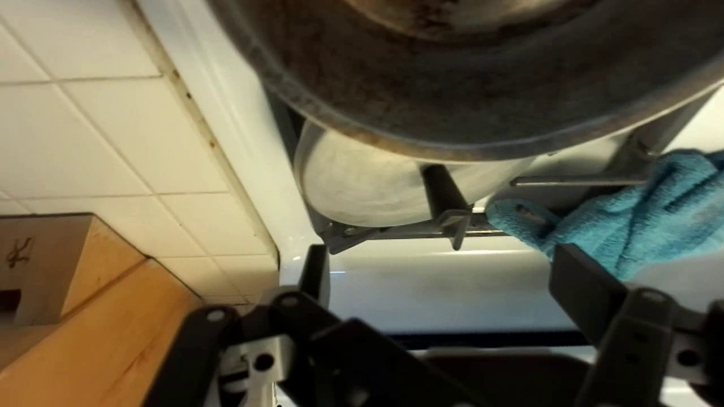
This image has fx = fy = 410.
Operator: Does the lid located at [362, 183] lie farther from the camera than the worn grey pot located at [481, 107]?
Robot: Yes
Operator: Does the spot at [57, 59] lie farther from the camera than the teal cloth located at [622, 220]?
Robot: No
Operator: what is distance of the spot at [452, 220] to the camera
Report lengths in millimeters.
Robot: 219 millimeters
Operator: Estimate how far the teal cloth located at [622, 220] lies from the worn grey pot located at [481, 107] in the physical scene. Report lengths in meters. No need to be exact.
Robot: 0.23 meters
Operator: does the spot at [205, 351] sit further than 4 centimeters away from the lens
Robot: Yes
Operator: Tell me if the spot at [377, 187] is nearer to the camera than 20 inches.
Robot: Yes
